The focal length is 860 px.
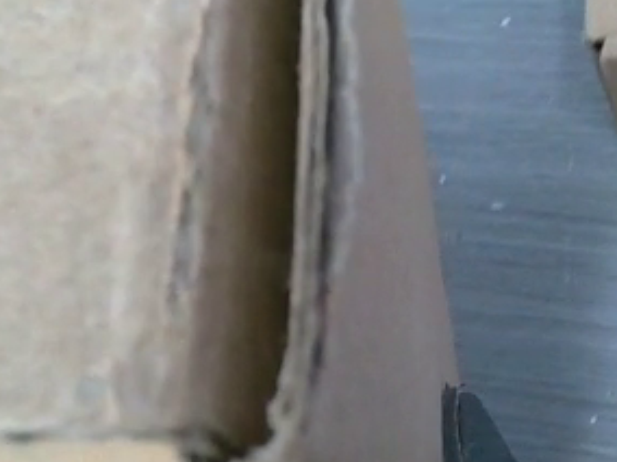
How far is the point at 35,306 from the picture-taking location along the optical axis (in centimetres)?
6.4

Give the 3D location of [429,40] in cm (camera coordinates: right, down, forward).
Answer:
(4.2, -6.6, 29.8)

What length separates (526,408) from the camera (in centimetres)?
25.3

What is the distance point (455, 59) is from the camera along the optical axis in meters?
0.292

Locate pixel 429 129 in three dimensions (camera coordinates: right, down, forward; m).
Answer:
(0.041, -0.034, 0.290)

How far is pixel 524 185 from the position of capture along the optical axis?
270 mm

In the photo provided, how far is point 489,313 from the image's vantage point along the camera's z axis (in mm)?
265

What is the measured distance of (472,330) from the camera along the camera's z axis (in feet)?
0.875

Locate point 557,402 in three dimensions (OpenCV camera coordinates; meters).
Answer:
(0.075, 0.052, 0.249)

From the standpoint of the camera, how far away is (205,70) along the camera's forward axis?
2.75 inches

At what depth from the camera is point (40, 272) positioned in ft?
0.213

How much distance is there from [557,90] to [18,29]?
0.226 meters

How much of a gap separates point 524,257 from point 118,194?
0.215 meters

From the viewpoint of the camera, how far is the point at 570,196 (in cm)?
26.3
